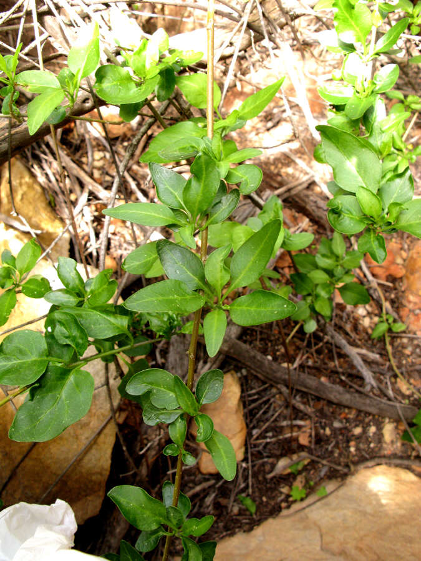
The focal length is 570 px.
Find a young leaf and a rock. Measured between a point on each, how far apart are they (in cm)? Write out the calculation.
Young leaf: at (53, 405), depth ≈ 33.6 cm
Rock: at (226, 421), depth ≈ 55.9 cm
Gap across the image ≈ 12.5 cm
Depth gap = 55.9 - 33.6 = 22.3 cm
Total distance = √(gap across the image² + depth gap²) = √(12.5² + 22.3²) = 25.6 cm
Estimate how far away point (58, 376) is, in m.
0.342
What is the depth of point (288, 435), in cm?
58.0
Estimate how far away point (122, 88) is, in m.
0.354
